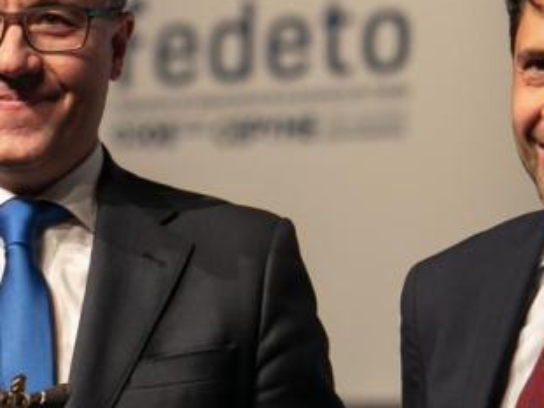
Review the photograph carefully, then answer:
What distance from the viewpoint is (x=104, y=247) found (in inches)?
239

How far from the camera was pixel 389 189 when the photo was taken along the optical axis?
1234 centimetres

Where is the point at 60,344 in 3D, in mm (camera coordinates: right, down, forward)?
(-268, 178, 5995)

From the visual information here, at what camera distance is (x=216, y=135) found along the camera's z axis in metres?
12.7

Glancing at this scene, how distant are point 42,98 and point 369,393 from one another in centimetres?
630

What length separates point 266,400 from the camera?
606 cm

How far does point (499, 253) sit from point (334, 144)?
599 centimetres

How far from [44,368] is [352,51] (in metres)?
6.55

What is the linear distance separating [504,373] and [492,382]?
4cm

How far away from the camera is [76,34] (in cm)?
610

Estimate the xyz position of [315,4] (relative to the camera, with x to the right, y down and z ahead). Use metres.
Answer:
(0.12, -0.53, 12.54)

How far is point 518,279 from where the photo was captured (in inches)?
249

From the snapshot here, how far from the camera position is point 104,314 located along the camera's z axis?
5966mm

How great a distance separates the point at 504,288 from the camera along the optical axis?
6.34m

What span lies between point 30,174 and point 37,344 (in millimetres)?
309

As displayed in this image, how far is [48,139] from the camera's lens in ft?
19.9

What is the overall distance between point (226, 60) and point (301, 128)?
33cm

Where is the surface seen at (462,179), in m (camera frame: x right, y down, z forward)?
(0.49, -0.06, 12.18)
